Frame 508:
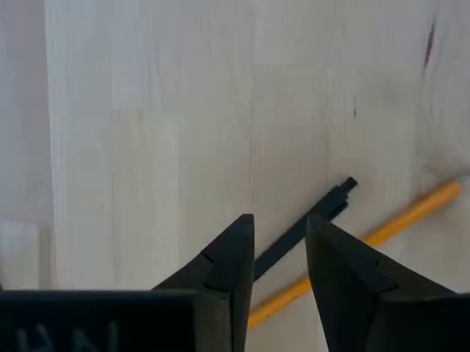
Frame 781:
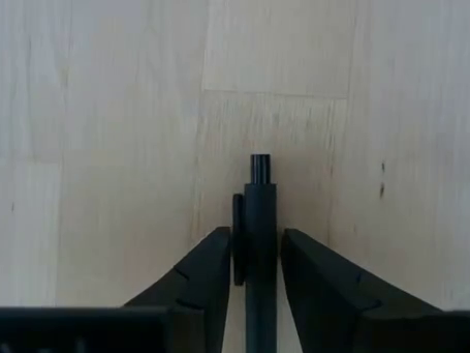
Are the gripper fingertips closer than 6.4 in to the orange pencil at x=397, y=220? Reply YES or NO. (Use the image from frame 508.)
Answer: YES
